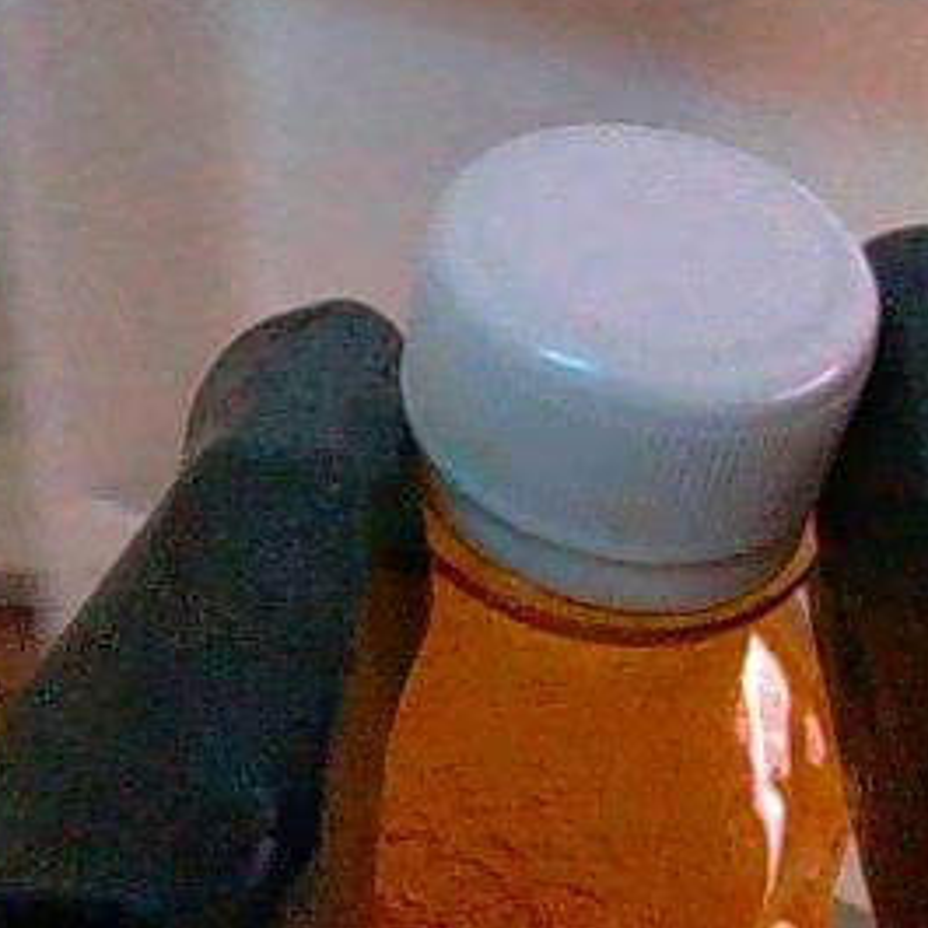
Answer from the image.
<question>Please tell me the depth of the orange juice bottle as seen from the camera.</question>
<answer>Roughly 9.6 centimetres from the viewpoint.</answer>
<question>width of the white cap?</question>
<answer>About 2.5 centimetres across.</answer>
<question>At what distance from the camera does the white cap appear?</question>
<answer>The white cap sits about 7.8 centimetres away.</answer>
